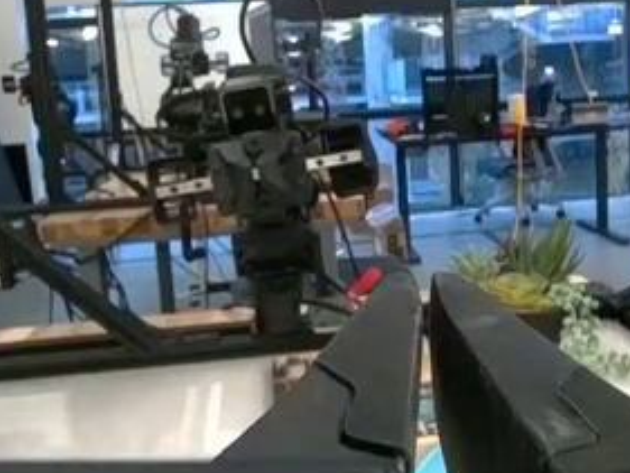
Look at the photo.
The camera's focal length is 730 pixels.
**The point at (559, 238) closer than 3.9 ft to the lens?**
Yes.

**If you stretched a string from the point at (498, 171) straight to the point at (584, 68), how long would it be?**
Approx. 3.2 ft.

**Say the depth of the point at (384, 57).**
Approx. 15.0 ft.

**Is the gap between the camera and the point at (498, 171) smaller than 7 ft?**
No.

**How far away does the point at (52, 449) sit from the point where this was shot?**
Approx. 2.0 ft.

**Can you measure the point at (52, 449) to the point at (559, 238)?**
Approx. 1.6 ft.

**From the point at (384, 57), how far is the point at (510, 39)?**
Approx. 2.7 ft.

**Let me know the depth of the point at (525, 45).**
Approx. 14.6 ft.

